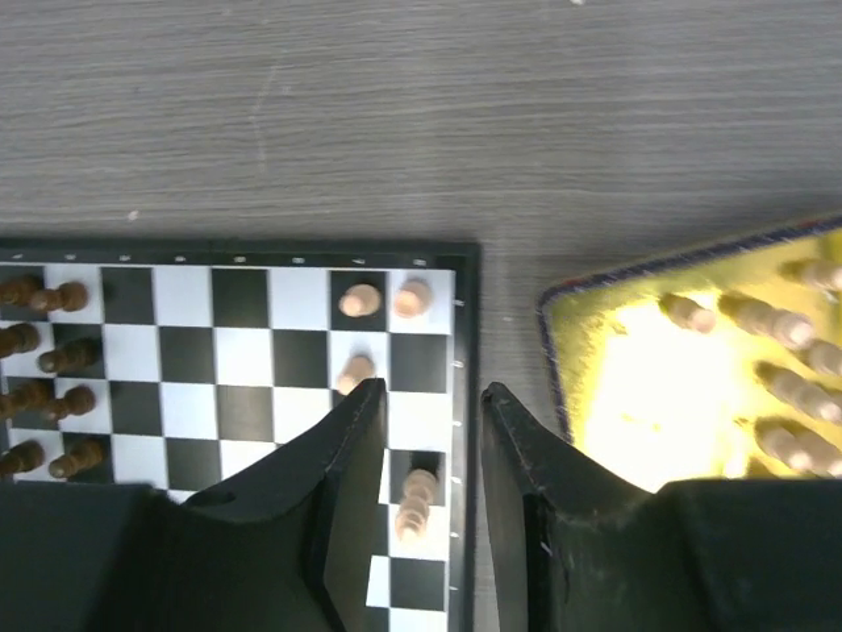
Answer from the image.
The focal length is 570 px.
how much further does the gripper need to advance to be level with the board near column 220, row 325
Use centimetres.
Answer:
11.2 cm more.
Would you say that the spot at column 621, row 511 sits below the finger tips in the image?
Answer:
Yes.
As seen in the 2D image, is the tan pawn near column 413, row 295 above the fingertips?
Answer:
Yes.
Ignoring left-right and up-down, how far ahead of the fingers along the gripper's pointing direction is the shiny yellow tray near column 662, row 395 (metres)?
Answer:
0.079 m.
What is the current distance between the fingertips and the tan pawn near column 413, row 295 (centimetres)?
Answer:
roughly 14.2 cm
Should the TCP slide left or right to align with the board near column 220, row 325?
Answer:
I'm going with left.
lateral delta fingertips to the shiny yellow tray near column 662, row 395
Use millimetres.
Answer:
It comes to 120 mm right.
